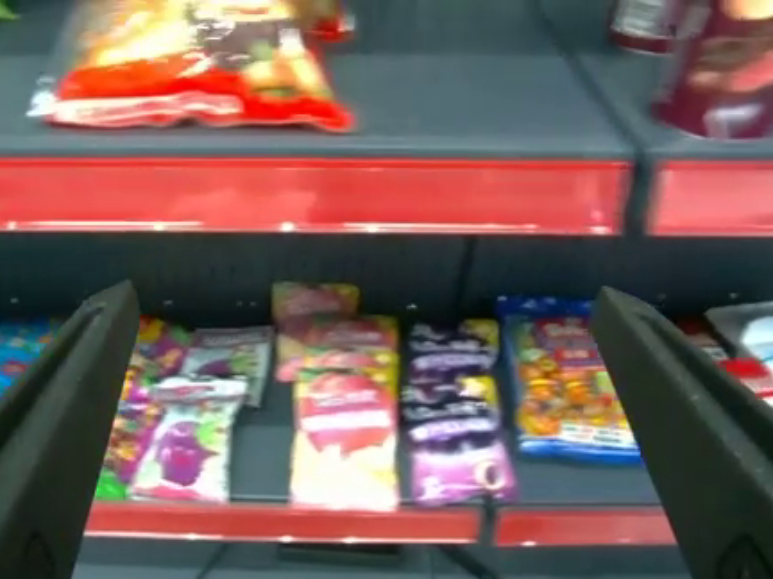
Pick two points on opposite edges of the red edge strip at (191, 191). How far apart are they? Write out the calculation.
Actual span ≈ 3.8 cm
Opposite edges: (191, 159), (191, 228)
Span in pixels = 228 − 159 = 69 px
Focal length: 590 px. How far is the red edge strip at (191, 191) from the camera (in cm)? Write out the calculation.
Depth = focal length × actual span / span in pixels = 590 × 3.8 / 69 = 32.5 cm
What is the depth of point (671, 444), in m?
0.100
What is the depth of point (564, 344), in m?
0.716
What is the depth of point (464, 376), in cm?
70.9
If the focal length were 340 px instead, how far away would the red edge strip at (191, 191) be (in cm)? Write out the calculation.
Depth = focal length × actual span / span in pixels = 340 × 3.8 / 69 = 18.7 cm
